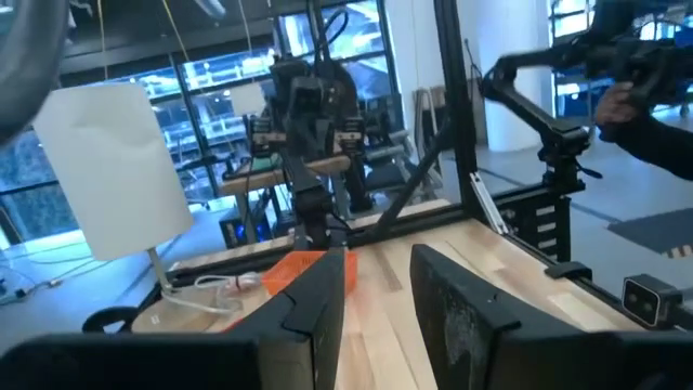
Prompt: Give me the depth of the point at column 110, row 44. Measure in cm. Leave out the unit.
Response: 395

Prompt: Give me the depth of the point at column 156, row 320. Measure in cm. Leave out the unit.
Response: 60

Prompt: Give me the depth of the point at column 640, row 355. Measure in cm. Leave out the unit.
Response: 4

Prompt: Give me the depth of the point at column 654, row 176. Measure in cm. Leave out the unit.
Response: 298

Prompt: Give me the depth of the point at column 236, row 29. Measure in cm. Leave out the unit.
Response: 409

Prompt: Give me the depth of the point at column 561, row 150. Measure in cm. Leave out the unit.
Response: 78

